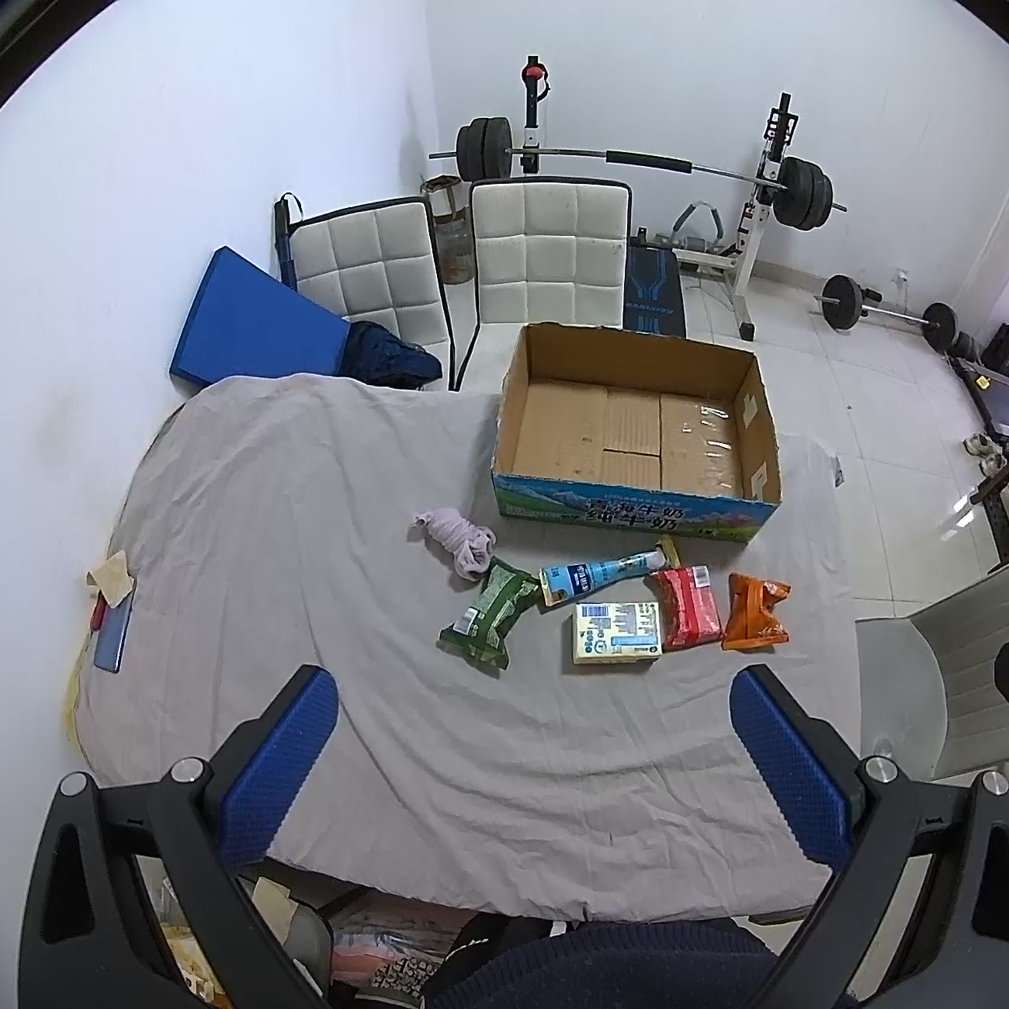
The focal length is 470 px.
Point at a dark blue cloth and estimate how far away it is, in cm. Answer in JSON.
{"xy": [376, 355], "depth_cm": 98.3}
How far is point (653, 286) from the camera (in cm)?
159.3
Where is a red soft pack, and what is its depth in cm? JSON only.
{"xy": [691, 615], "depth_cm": 49.6}
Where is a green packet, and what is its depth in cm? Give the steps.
Pixel: (510, 590)
Endpoints: (470, 657), (514, 567)
Apparent size = √((514 - 470)² + (657 - 567)²) = 100 px
Actual size ≈ 11.0 cm
Distance from the camera = focal length × actual size / apparent size = 470 × 11.0 / 100 = 51.7 cm
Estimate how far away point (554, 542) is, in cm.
55.9
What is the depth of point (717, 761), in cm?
43.9
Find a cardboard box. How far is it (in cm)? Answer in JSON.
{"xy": [617, 428], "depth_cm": 63.0}
